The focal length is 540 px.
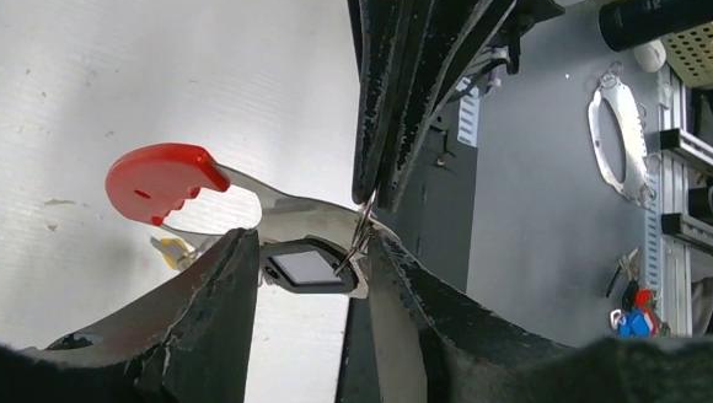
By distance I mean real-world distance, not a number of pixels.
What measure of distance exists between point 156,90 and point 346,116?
165mm

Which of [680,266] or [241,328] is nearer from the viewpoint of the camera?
[241,328]

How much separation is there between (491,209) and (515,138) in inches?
3.70

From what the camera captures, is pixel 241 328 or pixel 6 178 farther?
pixel 6 178

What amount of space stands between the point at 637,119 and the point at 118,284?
70.1 centimetres

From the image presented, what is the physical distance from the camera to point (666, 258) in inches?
29.97

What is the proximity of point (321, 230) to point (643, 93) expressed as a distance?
0.761 metres

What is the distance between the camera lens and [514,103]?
60.6cm

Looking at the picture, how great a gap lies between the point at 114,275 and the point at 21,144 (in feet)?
0.334

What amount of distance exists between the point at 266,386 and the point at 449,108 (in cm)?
31.3

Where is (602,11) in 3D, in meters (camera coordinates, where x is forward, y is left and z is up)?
(0.728, -0.331, 0.256)

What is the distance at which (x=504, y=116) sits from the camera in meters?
0.594

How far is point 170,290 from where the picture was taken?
96mm

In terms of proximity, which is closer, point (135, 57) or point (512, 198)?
point (135, 57)

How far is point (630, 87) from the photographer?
76.0 cm

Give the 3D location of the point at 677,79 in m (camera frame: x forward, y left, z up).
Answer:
(0.846, -0.495, 0.189)

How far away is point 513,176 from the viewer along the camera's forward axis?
23.24 inches

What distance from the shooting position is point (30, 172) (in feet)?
1.040

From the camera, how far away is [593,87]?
2.317 feet

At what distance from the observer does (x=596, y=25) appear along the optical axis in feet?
2.396

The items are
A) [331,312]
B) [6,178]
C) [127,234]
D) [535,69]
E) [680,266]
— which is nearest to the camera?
[6,178]

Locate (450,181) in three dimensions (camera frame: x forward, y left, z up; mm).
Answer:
(531, -91, 20)

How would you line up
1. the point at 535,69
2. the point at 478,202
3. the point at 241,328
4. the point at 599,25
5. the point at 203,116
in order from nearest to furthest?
the point at 241,328 → the point at 203,116 → the point at 478,202 → the point at 535,69 → the point at 599,25
